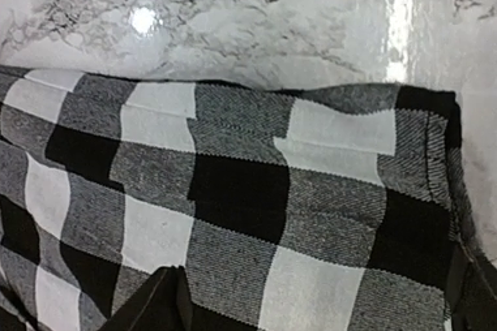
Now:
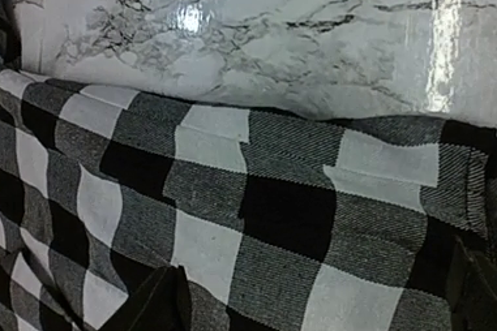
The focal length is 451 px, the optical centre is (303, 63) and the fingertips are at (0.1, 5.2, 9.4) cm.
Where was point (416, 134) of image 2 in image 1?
[371, 102]
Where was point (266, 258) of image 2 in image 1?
[219, 243]
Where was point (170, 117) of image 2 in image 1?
[115, 97]
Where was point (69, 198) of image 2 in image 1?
[17, 190]
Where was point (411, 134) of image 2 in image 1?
[365, 102]
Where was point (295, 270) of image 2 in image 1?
[250, 254]
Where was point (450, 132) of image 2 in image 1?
[406, 97]
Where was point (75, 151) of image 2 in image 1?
[20, 138]
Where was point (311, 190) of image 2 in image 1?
[262, 167]
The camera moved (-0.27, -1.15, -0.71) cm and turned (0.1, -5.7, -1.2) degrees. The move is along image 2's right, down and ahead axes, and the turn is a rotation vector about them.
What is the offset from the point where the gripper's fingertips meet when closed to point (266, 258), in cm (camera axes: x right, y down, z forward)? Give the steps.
In image 1: (219, 243)
Lens distortion: too large to triangulate
Depth by eye ≈ 19.1 cm
Right of the camera ≈ -1.7 cm
Down from the camera ≈ 8.9 cm
From the fingertips = (right, down, depth) - fingertips = (-1.7, 8.9, 19.1) - (0.1, 5.2, 9.4) = (-1.8, 3.7, 9.7) cm
Between the fingers? no
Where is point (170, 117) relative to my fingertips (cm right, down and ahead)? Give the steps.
In image 1: (115, 97)
Lens distortion: large, but it has little effect on this depth
Without the rotation = (115, 97) rotated by (-0.1, 5.7, 1.2) degrees = (165, 93)
Shift in y = 93 - 117 = -24 px
Pixels from centre = 93 - 63 = 30 px
Depth = (focal length × move down - pixels from centre × move ahead) / shift = (451 × (-1.15) - 30 × (-0.71)) / (-24) = (-518.65 - (-21.3)) / (-24) = -497.35 / (-24) = 20.7 cm
Right of the camera ≈ -6.4 cm
Down from the camera ≈ 2.6 cm
From the fingertips = (right, down, depth) - fingertips = (-6.4, 2.6, 20.7) - (0.1, 5.2, 9.4) = (-6.5, -2.6, 11.3) cm
Between the fingers? no
